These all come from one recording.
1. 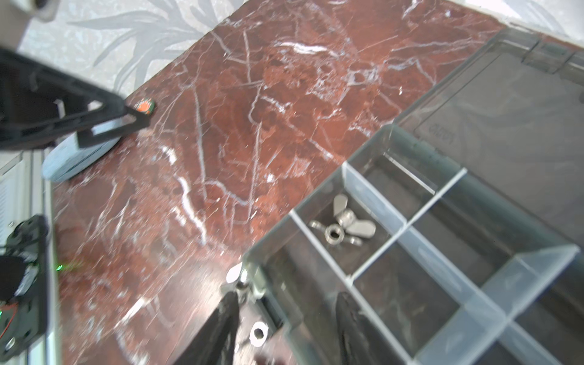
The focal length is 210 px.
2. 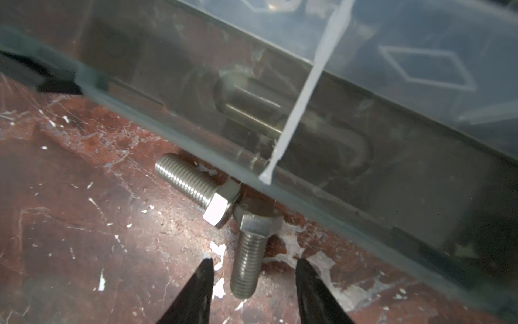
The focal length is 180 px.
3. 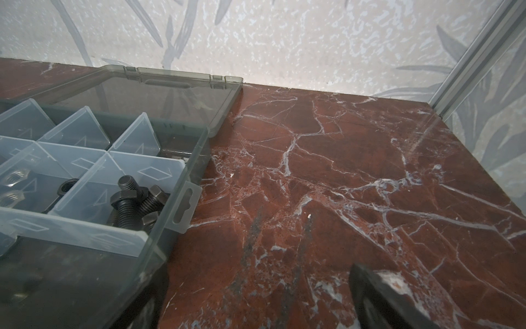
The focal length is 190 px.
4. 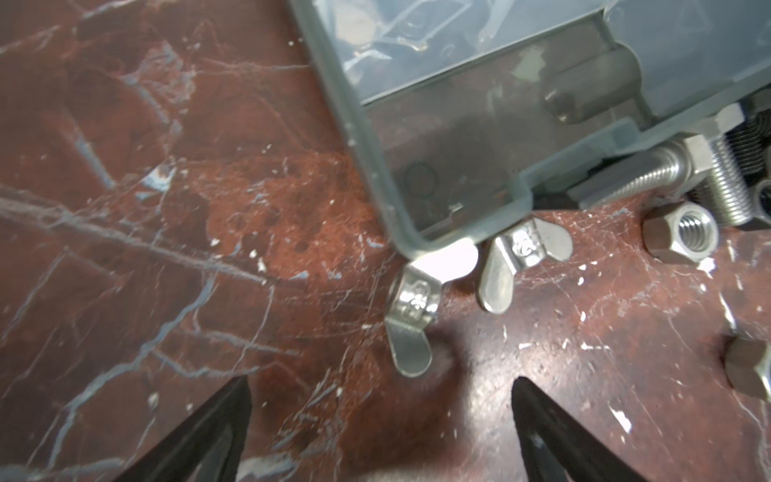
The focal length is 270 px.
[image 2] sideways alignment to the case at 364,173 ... 6.5 centimeters to the right.
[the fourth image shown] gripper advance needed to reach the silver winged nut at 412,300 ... 1.7 centimeters.
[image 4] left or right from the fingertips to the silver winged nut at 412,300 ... Right.
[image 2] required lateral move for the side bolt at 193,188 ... Left.
